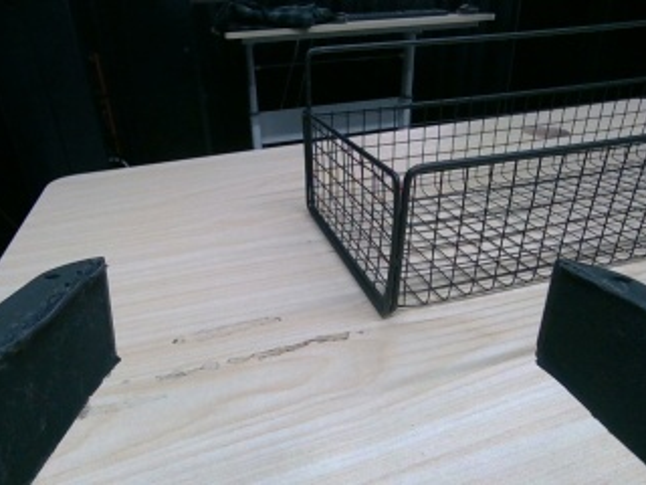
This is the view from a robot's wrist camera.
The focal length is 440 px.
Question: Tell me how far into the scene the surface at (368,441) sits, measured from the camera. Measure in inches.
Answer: 6.6 in or so.

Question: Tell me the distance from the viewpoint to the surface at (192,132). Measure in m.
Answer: About 1.842 m.

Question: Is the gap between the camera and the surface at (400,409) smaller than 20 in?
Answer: yes

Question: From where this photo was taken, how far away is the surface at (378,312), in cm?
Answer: I'd estimate 23.7 cm.

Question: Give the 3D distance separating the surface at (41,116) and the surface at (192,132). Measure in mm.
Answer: Just about 674 mm.

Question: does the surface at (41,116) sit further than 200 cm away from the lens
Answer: no

